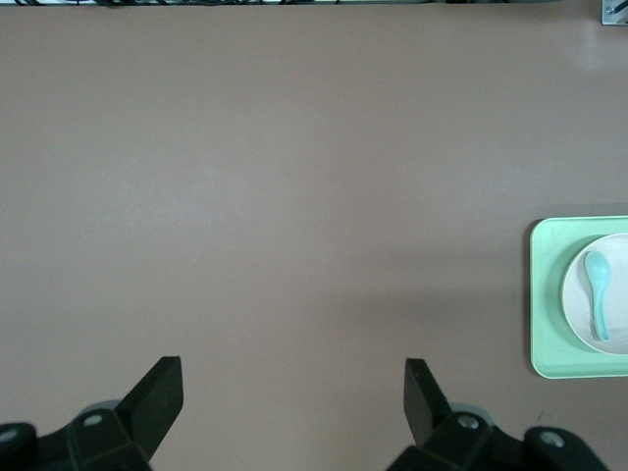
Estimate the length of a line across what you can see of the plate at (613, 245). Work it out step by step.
Actual size ≈ 17.8 cm
Edges: (595, 240), (595, 348)
Size in pixels = 348 - 240 = 108 px
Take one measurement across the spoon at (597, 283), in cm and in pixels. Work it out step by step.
Actual size ≈ 13.9 cm
Edges: (597, 251), (597, 336)
Size in pixels = 336 - 251 = 85 px
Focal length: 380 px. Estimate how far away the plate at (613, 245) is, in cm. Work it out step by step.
Depth = focal length × actual size / size in pixels = 380 × 17.8 / 108 = 62.6 cm
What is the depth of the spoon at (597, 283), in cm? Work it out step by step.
Depth = focal length × actual size / size in pixels = 380 × 13.9 / 85 = 62.1 cm
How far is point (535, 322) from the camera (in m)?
0.625
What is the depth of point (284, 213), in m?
0.613
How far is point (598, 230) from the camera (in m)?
0.624
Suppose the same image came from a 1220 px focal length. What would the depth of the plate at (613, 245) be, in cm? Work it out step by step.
Depth = focal length × actual size / size in pixels = 1220 × 17.8 / 108 = 201.1 cm
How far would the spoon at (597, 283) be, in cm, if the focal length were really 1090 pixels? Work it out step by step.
Depth = focal length × actual size / size in pixels = 1090 × 13.9 / 85 = 178.2 cm
